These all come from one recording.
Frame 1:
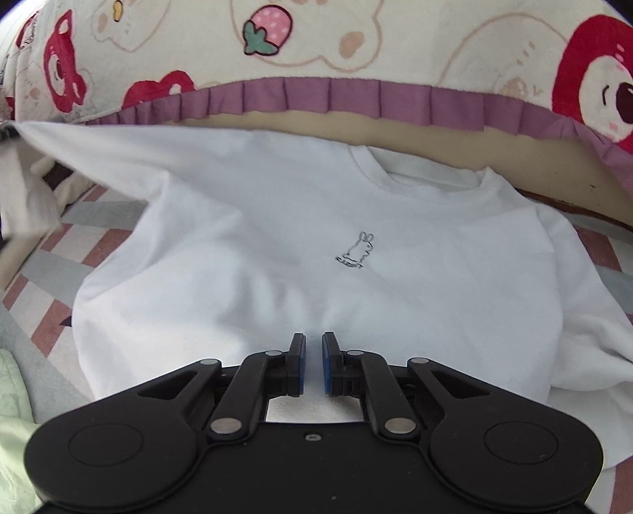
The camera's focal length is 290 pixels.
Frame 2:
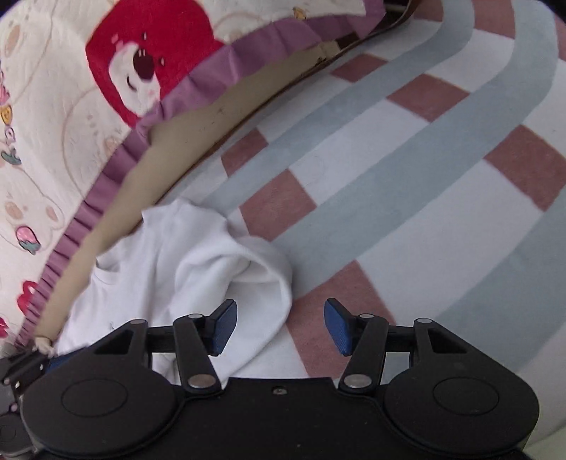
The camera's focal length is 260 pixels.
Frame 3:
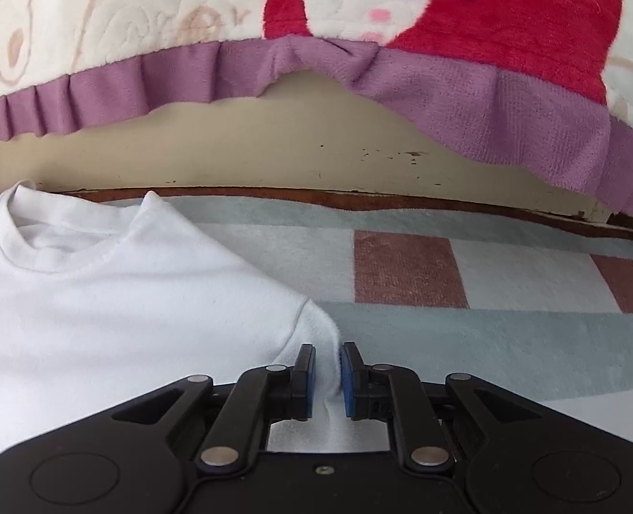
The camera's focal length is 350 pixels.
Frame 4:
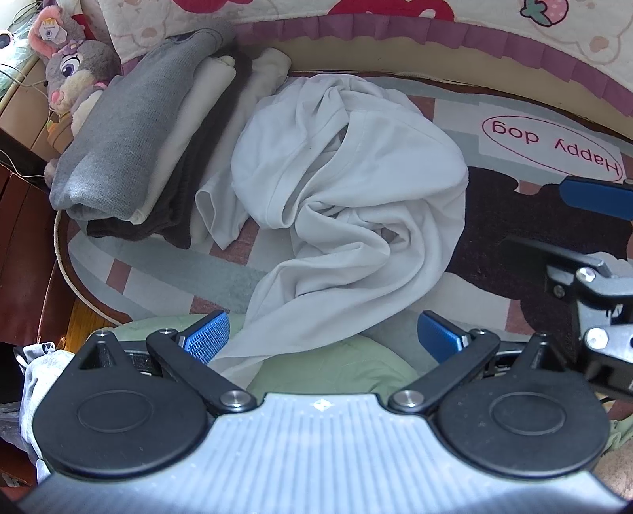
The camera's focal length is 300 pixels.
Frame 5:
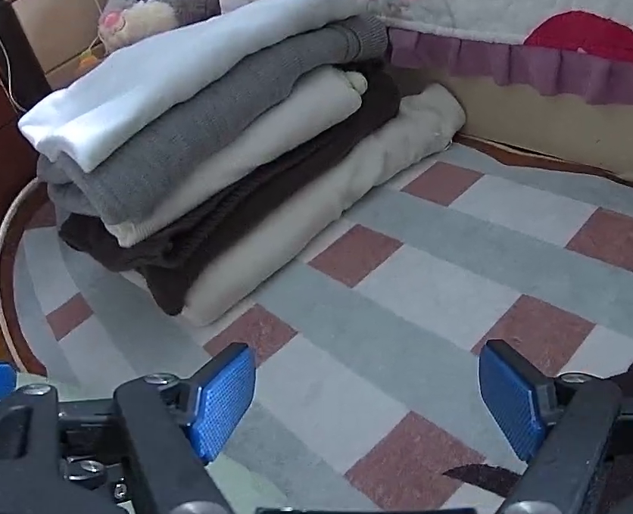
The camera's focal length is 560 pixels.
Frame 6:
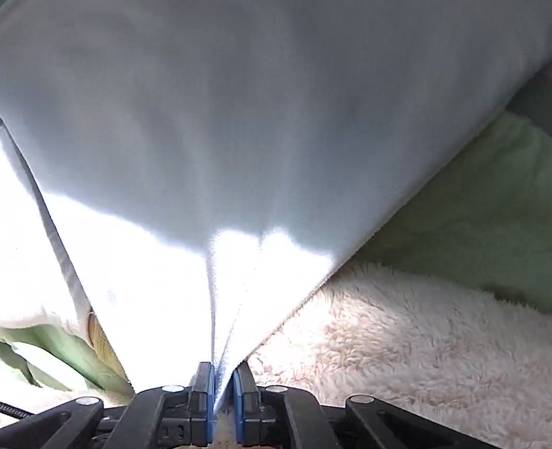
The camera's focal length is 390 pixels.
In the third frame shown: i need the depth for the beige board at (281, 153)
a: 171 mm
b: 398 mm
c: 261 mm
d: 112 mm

c

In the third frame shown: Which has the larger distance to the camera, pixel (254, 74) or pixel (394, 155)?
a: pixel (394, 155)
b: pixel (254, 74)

a

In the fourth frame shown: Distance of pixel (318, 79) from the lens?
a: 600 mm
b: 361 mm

b

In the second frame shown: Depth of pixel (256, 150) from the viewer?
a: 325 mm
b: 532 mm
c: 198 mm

a

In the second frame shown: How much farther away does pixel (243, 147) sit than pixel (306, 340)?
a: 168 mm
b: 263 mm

a

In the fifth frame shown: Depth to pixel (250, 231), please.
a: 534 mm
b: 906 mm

a

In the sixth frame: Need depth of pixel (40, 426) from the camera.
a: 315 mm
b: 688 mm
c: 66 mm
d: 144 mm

c

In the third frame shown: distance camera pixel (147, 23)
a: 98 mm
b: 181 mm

b

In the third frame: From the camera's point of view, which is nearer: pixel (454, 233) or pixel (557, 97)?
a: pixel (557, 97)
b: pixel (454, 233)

a

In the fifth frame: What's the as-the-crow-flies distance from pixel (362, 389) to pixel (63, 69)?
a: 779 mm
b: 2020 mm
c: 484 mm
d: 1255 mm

a

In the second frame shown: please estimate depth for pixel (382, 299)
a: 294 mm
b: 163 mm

b

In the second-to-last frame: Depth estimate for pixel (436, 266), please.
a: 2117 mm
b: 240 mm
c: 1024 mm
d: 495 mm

d

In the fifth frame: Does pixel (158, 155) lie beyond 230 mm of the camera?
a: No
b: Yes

b

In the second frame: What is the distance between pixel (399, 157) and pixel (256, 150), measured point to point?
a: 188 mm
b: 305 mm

a

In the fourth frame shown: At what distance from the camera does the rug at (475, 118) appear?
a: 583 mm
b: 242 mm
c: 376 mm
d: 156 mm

c

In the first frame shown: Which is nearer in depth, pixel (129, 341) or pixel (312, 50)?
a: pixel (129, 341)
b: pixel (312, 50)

a

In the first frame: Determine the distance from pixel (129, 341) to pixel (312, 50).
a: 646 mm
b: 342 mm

b

